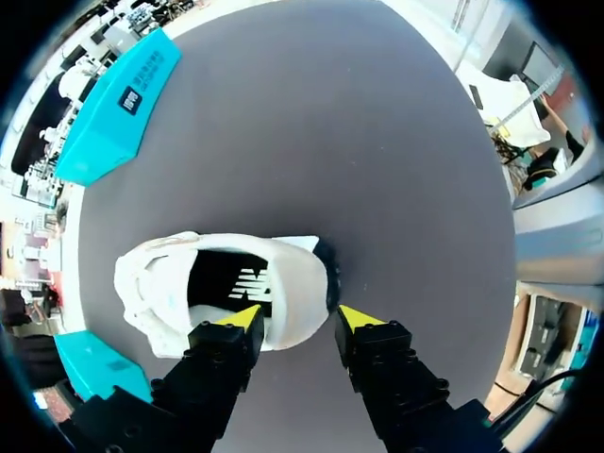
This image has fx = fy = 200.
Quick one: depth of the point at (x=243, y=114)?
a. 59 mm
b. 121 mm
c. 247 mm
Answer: c.
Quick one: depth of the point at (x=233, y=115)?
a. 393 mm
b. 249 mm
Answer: b.
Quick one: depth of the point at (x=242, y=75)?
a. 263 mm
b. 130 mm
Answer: a.
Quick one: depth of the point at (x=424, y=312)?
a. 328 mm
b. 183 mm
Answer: b.
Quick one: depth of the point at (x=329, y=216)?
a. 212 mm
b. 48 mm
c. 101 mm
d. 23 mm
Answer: a.
